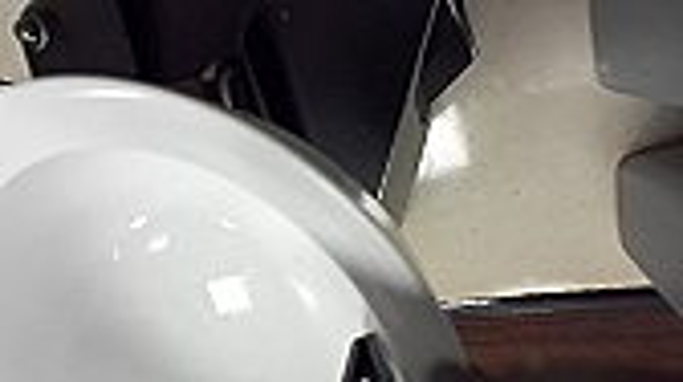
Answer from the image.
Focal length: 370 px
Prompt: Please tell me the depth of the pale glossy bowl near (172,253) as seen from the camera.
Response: 14.7 centimetres.

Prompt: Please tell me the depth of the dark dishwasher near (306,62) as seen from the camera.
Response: 43.2 centimetres.

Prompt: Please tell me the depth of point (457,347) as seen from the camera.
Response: 11.0 centimetres.

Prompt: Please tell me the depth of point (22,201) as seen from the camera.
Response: 13.7 centimetres.

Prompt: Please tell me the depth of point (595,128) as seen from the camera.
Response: 63.8 centimetres.

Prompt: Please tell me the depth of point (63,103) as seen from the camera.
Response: 11.1 centimetres.

